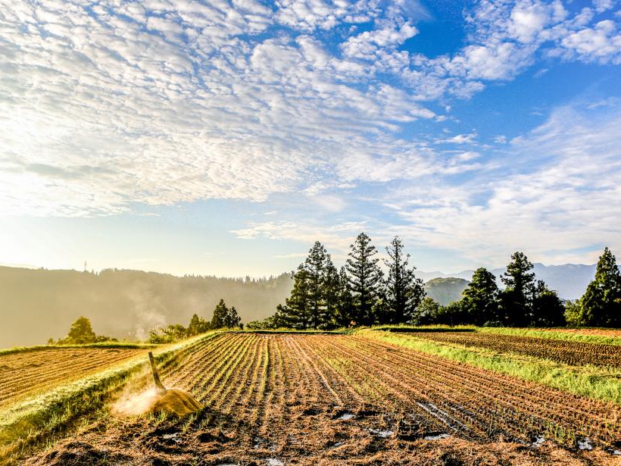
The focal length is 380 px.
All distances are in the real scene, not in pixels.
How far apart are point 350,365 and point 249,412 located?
27.4ft

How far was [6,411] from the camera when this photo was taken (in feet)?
32.8

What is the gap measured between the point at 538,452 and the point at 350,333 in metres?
37.3

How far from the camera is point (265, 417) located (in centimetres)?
979

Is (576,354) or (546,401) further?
(576,354)

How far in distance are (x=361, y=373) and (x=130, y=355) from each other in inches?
685

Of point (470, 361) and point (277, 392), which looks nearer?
point (277, 392)

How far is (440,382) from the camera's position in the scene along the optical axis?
13.7 m

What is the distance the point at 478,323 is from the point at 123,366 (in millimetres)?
46113

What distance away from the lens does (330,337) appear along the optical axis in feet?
119

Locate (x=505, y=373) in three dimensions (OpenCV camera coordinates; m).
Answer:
(8.28, 5.97, 15.51)

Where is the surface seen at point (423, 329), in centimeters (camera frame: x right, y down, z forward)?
(1283, 1094, 4188)

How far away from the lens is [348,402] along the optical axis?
36.4 ft

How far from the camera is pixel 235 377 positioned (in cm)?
1494

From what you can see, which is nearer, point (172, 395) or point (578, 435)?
point (578, 435)

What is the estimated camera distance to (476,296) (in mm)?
51005

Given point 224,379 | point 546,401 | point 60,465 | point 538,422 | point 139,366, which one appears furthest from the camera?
point 139,366

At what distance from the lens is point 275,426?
9040 mm

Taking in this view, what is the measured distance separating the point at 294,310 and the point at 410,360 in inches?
1640

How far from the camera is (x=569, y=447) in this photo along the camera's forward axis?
7.58 meters

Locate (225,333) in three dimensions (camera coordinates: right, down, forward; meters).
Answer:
(-9.11, 10.98, 41.54)

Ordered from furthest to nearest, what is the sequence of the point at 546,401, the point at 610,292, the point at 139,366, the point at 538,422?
the point at 610,292 → the point at 139,366 → the point at 546,401 → the point at 538,422

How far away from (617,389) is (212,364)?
15.9 metres
